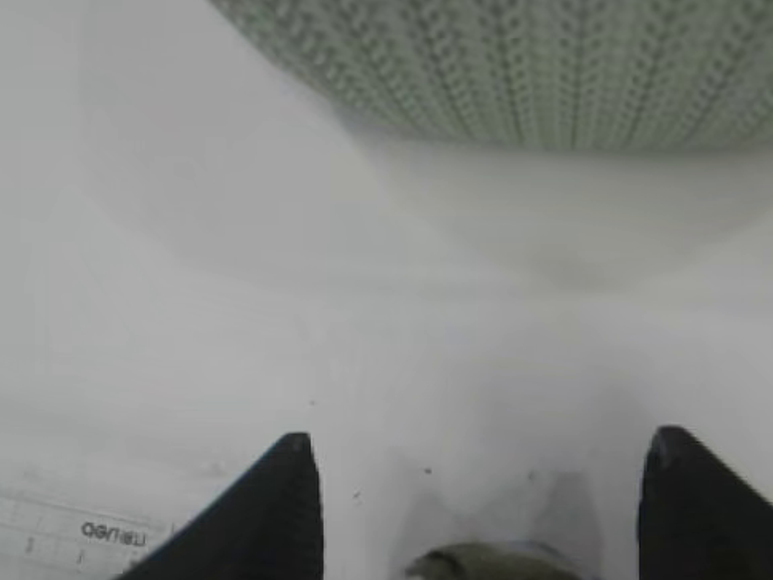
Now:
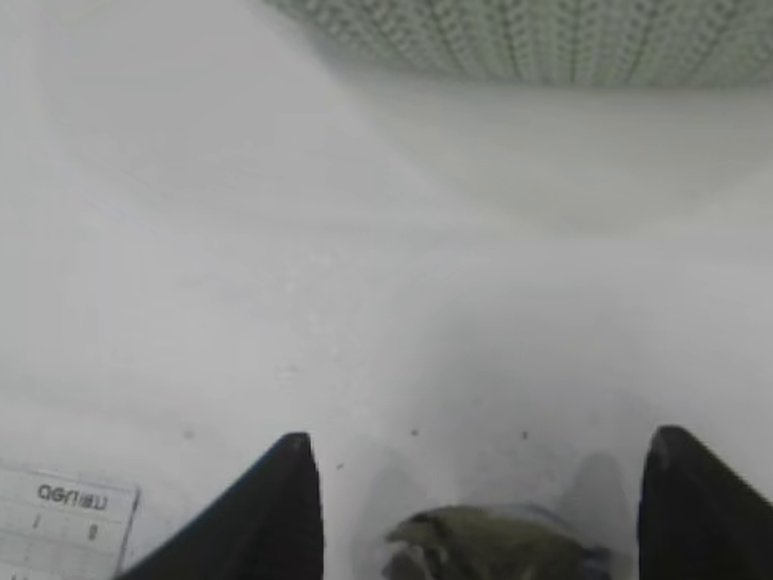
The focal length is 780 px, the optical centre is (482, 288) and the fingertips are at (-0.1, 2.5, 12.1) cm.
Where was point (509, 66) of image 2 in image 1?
[511, 122]
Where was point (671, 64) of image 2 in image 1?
[671, 121]
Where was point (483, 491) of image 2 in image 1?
[492, 529]
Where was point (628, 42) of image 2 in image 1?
[629, 97]
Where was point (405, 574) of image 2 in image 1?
out of view
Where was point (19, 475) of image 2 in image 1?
[64, 513]
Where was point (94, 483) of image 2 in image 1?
[134, 521]
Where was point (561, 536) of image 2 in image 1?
[564, 571]
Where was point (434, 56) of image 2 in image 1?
[439, 113]
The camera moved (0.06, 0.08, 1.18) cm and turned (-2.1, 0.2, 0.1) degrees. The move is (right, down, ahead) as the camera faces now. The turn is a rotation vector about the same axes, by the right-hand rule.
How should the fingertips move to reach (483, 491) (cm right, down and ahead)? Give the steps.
Same point in image 1: (492, 529)
Lens distortion: small
Without the rotation = (492, 529) rotated by (2.1, -0.2, -0.1) degrees = (490, 498)
Disparity in x = 490 - 483 = 7 px, too small to triangulate
Depth by eye ~ 13.7 cm
Right of the camera = (x - centre x) * depth / focal length = (483 - 482) * 13.7 / 780 = 0.0 cm
Down from the camera = (y - centre y) * depth / focal length = (491 - 288) * 13.7 / 780 = 3.6 cm
From the fingertips = (right, down, depth) - fingertips = (0.0, 3.6, 13.7) - (-0.1, 2.5, 12.1) = (0.1, 1.1, 1.6) cm
Between the fingers? maybe
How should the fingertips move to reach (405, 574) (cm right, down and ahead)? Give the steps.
Same point in image 1: out of view, so can't triangulate
Depth by eye ~ 11.6 cm
Right of the camera = (x - centre x) * depth / focal length = (405 - 482) * 11.6 / 780 = -1.1 cm
Down from the camera = (y - centre y) * depth / focal length = (574 - 288) * 11.6 / 780 = 4.3 cm
From the fingertips = (right, down, depth) - fingertips = (-1.1, 4.3, 11.6) - (-0.1, 2.5, 12.1) = (-1.0, 1.8, -0.5) cm
Between the fingers? maybe
